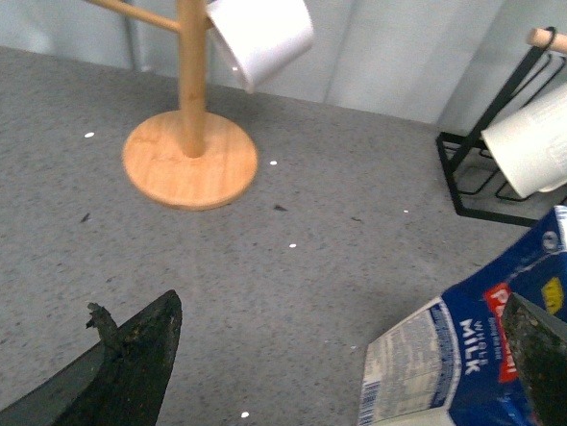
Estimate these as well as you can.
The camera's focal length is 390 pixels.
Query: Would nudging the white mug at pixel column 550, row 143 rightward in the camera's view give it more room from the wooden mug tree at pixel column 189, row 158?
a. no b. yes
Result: b
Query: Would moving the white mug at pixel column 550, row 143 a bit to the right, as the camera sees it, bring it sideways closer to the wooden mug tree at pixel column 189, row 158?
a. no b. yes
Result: a
